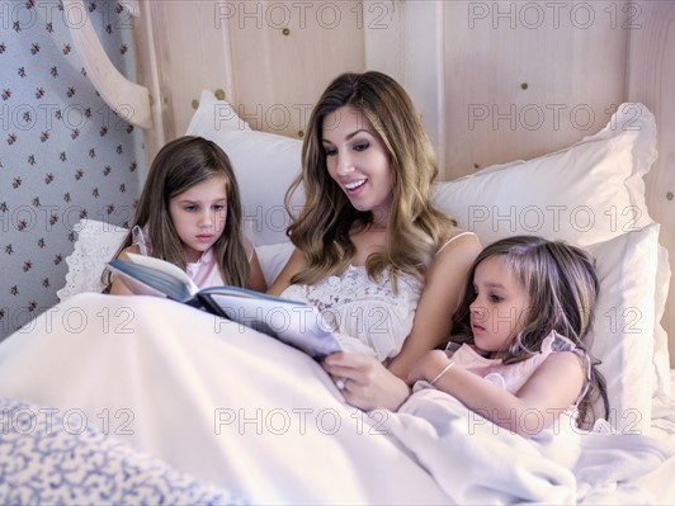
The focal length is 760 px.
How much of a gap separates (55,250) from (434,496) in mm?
1299

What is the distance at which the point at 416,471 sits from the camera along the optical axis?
91 centimetres

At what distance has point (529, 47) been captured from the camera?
1.46 meters

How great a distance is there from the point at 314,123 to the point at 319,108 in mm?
31

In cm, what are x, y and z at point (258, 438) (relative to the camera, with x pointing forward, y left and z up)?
(87, 9, -21)

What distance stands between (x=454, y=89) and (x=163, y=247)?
675mm

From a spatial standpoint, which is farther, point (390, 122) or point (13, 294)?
point (13, 294)

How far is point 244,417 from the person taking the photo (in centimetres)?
90

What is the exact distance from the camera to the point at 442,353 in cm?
111

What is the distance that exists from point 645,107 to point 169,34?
1132 millimetres

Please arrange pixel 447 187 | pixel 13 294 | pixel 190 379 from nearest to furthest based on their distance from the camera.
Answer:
pixel 190 379 → pixel 447 187 → pixel 13 294

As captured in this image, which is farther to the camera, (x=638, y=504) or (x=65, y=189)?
(x=65, y=189)

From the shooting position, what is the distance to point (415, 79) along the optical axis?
158 centimetres

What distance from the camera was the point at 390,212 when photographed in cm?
138

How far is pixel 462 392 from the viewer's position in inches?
41.1

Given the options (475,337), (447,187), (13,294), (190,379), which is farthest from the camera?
(13,294)

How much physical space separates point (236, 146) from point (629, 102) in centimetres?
82

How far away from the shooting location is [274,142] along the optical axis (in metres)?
1.67

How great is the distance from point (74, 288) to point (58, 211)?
322mm

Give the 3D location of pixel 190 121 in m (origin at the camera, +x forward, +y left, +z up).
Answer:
(1.87, 0.36, 0.33)

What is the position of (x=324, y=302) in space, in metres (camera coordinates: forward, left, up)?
(1.35, 0.02, -0.09)

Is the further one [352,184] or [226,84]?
[226,84]

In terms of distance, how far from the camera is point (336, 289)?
53.4 inches
